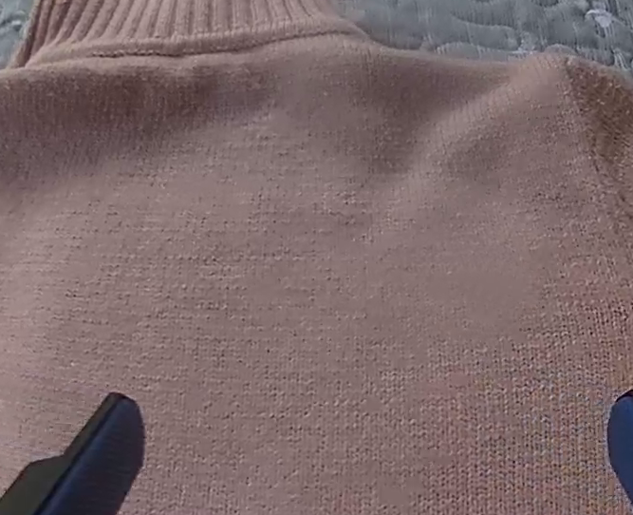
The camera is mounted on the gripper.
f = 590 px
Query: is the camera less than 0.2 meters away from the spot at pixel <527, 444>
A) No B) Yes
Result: B
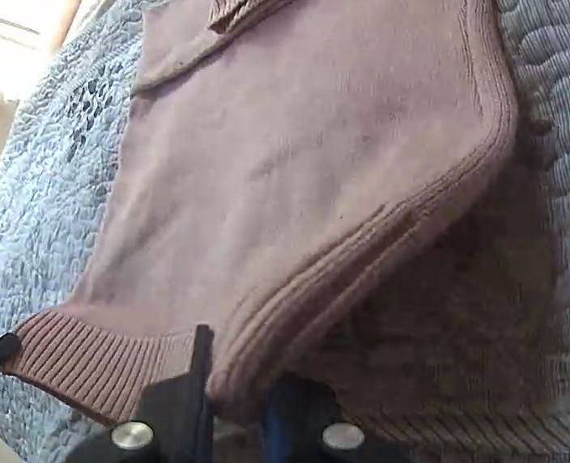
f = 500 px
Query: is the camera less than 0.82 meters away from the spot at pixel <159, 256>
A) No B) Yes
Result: B
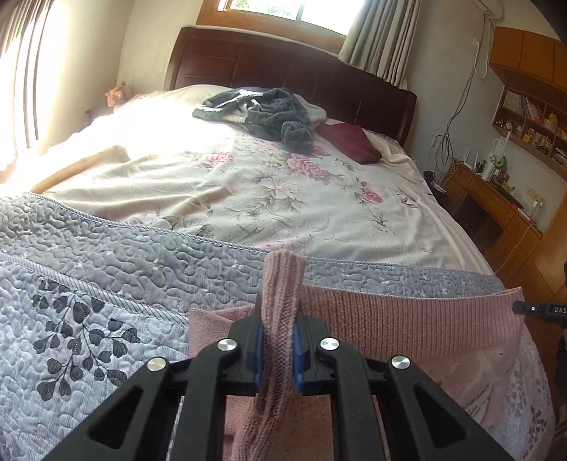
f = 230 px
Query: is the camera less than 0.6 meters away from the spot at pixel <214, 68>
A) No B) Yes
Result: A
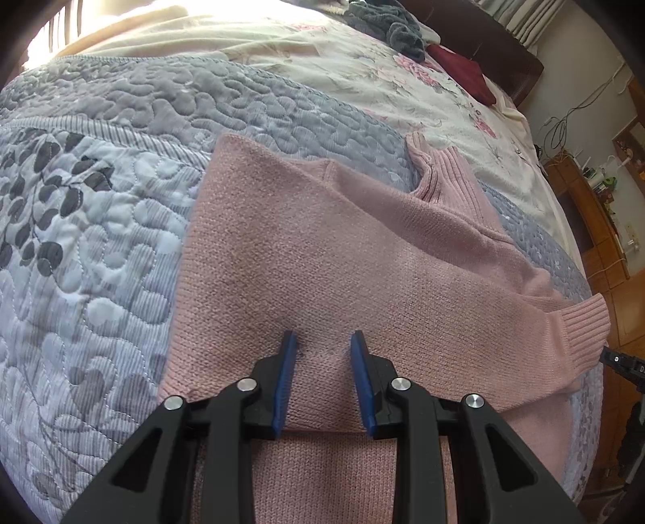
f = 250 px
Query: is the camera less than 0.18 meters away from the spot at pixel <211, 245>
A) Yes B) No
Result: A
